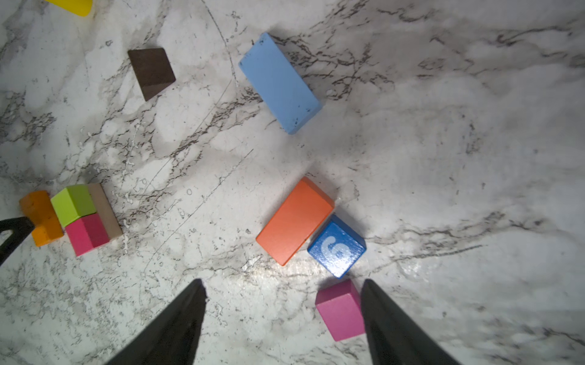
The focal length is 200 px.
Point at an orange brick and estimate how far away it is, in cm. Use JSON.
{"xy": [305, 209], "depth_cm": 14.5}
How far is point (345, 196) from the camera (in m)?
0.15
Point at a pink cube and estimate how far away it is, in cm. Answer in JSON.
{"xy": [338, 299], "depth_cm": 14.7}
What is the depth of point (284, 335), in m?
0.18
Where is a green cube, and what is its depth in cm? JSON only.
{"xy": [72, 203], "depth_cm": 19.2}
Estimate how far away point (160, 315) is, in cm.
7.1
